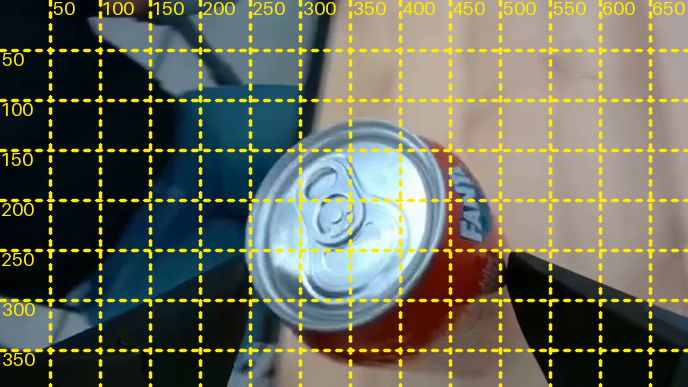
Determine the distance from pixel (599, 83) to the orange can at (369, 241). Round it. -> 18 cm
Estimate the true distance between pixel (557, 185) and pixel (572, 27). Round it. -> 10 cm
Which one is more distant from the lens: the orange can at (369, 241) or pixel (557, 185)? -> pixel (557, 185)
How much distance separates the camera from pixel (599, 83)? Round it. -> 20 cm
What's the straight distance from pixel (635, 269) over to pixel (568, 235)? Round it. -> 3 cm
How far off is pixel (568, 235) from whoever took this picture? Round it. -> 18 cm
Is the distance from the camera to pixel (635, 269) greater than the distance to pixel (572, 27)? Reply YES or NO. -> NO
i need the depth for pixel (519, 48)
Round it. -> 23 cm
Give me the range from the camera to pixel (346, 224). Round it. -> 9 cm
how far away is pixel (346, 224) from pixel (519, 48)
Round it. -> 20 cm
